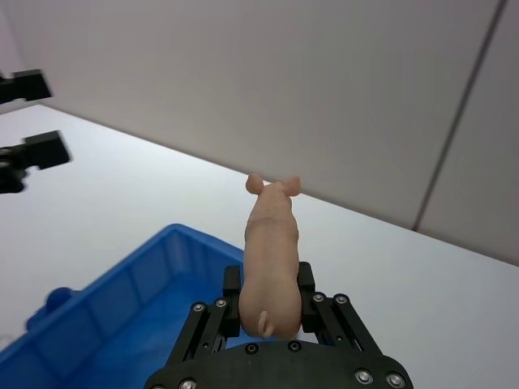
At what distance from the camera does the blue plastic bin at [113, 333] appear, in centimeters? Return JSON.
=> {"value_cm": 31.6}
